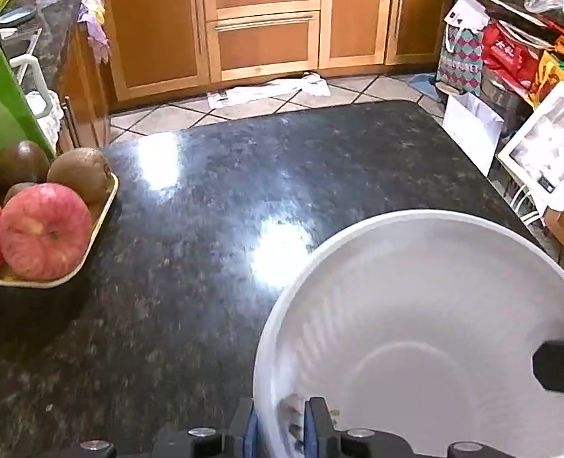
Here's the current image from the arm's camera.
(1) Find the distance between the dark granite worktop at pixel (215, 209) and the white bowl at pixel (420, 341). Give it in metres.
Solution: 0.304 m.
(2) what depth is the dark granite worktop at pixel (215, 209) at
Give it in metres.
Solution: 0.458 m.
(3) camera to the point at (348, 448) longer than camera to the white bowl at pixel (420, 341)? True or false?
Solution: False.
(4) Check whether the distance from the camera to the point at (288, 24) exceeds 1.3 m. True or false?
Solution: True.
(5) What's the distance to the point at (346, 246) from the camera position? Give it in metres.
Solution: 0.167 m.
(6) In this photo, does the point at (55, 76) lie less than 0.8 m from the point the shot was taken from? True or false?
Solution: False.
